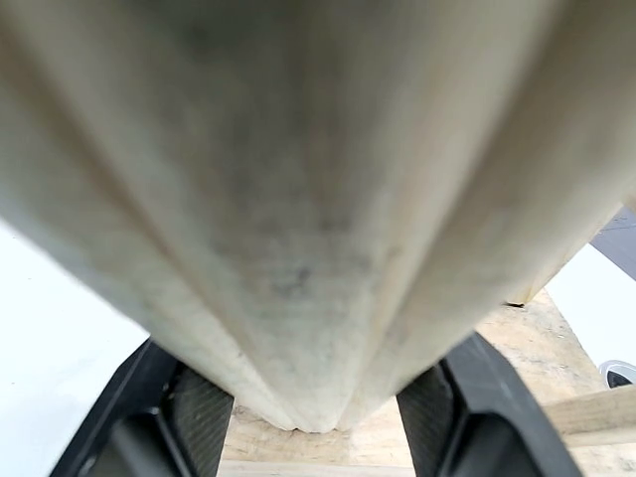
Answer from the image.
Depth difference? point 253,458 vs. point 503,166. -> 2.3 in
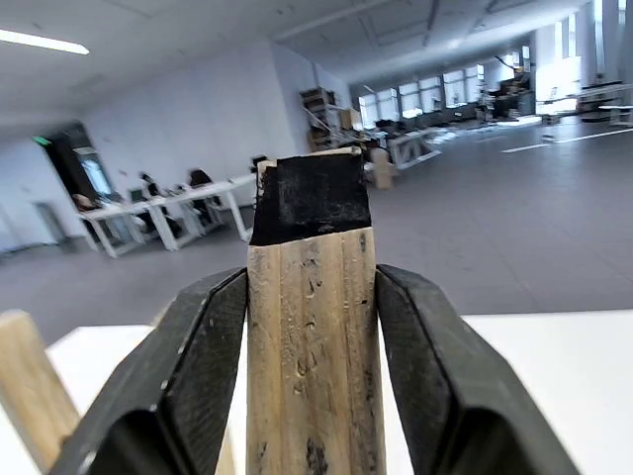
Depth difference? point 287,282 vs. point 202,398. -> 1.1 in
